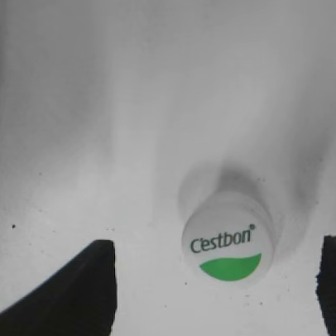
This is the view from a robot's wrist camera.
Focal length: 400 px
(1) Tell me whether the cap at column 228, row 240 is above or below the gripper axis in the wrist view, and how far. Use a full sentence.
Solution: The vertical component of the cap at column 228, row 240's offset from the gripper axis, in the wrist image, is 0.004 meters up.
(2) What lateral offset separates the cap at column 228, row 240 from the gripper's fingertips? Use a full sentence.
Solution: For the fingers to line up with the cap at column 228, row 240, the hand should shift 0.003 meters to the right.
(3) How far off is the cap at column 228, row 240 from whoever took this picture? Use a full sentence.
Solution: Seen from the camera, the cap at column 228, row 240 lies at a depth of 0.129 meters.
